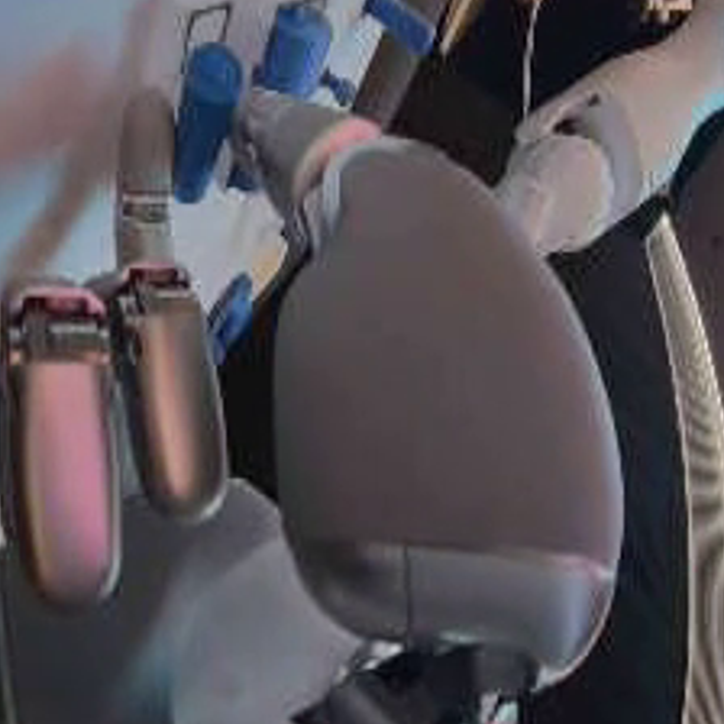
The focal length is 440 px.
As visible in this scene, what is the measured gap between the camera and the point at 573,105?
15.00 inches

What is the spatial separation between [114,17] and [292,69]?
62 mm

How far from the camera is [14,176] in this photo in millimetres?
78

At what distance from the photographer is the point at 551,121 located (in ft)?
1.266

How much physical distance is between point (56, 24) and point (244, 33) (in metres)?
0.061

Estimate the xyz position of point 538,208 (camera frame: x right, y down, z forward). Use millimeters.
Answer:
(159, -98, 370)

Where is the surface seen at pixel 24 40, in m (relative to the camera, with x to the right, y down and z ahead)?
(-0.067, -0.052, 0.059)

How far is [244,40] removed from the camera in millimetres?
114

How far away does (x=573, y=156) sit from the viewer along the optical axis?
1.199ft

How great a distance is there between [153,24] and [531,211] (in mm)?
347

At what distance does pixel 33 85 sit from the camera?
0.068 m

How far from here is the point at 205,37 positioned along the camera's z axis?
9.9 cm

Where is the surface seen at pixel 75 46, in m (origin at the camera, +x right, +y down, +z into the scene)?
(-0.064, -0.058, 0.073)

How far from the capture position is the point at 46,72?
0.070 meters

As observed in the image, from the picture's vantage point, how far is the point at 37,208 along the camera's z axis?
0.092m
